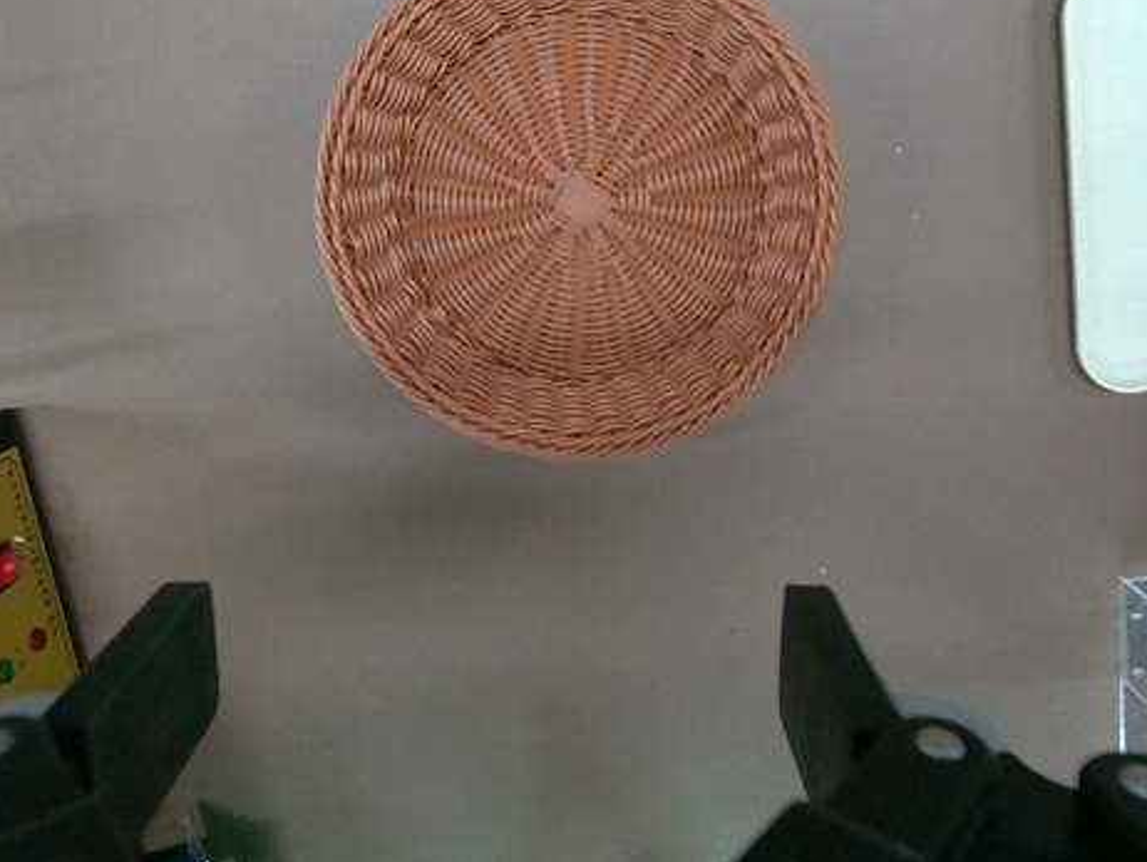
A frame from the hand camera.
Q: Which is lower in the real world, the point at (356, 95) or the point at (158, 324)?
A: point at (158, 324)
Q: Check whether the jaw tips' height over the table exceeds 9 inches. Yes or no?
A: Yes
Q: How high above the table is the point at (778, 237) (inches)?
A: 1.2
